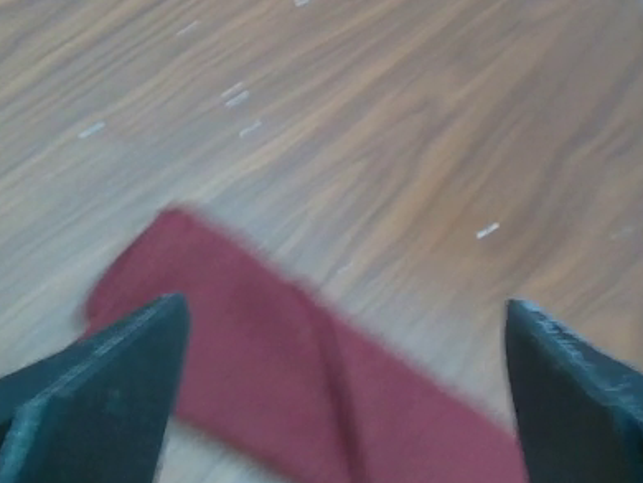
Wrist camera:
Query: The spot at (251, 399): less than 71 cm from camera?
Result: Yep.
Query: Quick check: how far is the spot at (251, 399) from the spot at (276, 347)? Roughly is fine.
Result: 3 cm.
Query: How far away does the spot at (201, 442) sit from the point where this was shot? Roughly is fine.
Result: 32 cm.
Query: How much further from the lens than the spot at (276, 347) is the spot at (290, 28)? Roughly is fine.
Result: 8 cm.
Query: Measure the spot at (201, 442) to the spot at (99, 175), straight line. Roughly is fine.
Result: 14 cm.
